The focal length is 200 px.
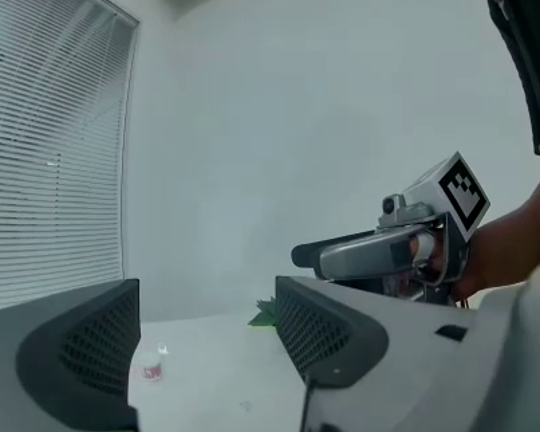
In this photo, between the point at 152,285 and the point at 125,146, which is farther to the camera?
the point at 152,285

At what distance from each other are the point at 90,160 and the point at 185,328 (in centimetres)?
78.9

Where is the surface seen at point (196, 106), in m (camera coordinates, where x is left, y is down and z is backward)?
(0.384, -0.594, -0.941)

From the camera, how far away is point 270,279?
0.87m

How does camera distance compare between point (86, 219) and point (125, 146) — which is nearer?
point (86, 219)

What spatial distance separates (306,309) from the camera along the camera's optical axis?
0.08m

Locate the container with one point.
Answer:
[152, 369]

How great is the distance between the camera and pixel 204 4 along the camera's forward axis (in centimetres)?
89.1

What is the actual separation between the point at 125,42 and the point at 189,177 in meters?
0.90

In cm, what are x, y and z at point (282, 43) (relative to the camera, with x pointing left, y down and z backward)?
(-10.4, -82.6, -78.8)

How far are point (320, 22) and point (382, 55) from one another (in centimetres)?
34.3

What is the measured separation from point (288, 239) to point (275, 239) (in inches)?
2.18

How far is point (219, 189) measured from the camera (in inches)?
36.11

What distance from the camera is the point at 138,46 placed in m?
0.75

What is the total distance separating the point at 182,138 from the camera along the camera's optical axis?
0.97 metres

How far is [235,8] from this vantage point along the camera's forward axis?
2.741 ft

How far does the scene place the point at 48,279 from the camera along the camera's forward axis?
18.25 inches

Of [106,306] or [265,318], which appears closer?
[106,306]
